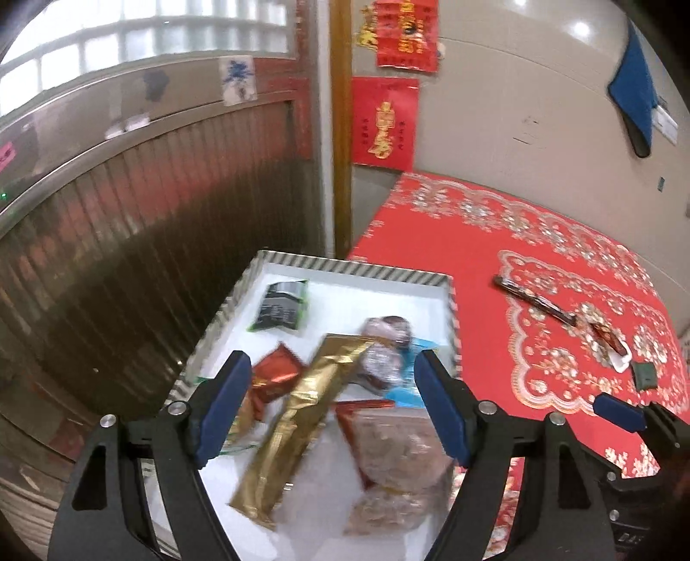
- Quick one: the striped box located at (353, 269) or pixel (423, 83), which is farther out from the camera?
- pixel (423, 83)
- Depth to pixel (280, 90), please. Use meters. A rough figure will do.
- 0.41 m
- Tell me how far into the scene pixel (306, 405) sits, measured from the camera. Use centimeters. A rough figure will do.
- 17 cm
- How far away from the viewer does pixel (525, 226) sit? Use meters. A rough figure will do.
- 0.45 m
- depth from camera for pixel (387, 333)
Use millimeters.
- 216 mm
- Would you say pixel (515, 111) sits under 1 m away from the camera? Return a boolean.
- true
